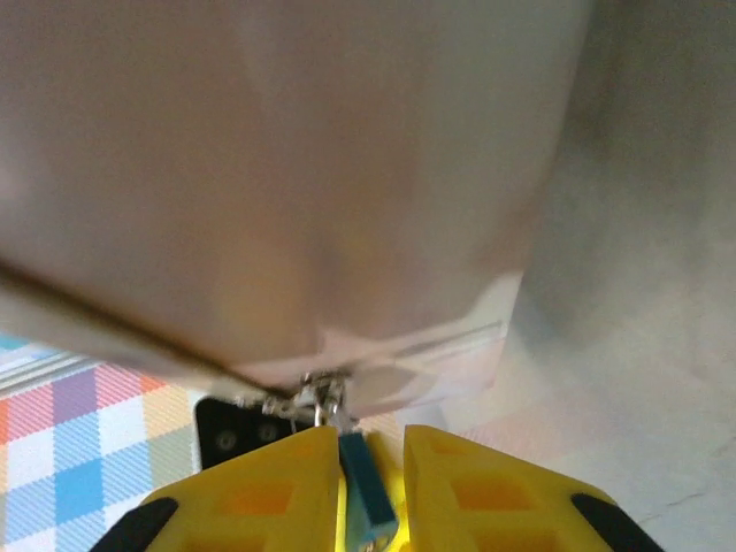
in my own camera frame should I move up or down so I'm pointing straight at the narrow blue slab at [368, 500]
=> Down.
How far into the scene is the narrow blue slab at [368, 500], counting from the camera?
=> Around 10.3 centimetres.
